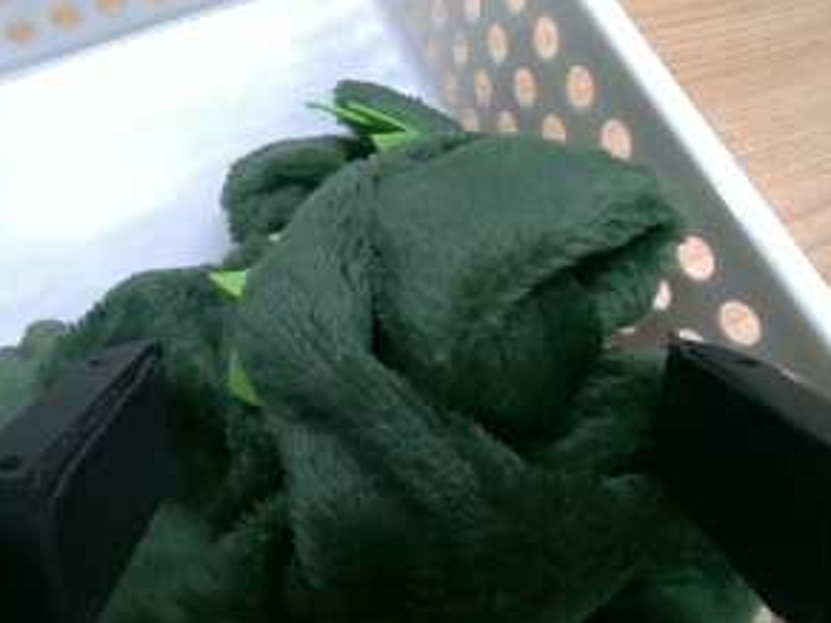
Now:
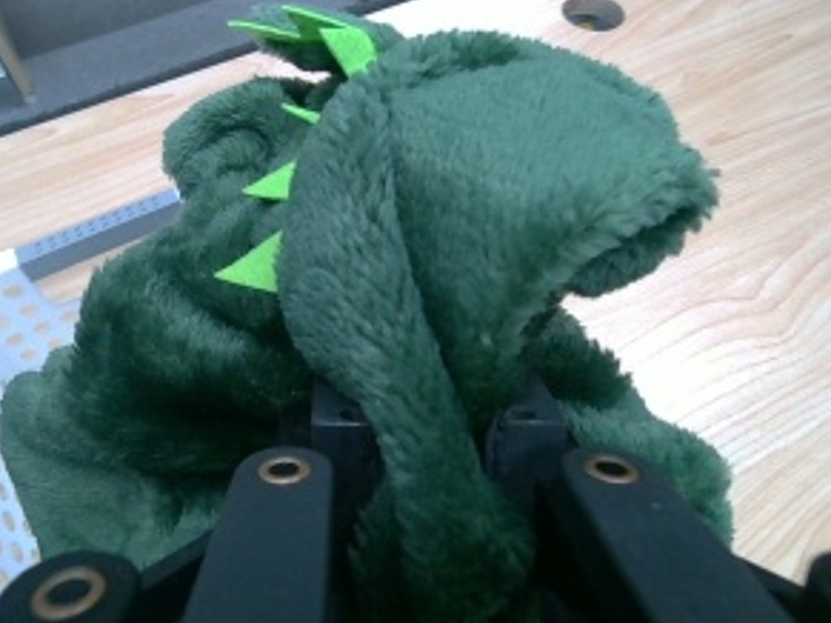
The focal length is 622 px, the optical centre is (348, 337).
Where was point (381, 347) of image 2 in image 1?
moved
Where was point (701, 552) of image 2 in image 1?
on the gripper
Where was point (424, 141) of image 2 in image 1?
moved
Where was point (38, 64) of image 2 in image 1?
out of view
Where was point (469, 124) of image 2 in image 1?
moved
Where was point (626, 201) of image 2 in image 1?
moved
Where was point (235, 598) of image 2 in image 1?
on the gripper
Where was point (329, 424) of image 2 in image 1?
moved
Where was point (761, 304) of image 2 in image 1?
out of view
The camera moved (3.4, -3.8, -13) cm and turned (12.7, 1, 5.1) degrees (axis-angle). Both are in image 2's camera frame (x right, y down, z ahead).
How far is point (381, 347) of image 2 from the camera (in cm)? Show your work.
Same point in image 1: it moved, so can't triangulate
Depth by eye ≈ 7.8 cm
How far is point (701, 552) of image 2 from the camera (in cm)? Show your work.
Same point in image 1: it moves with the camera, so can't triangulate
Depth by eye ≈ 5.8 cm
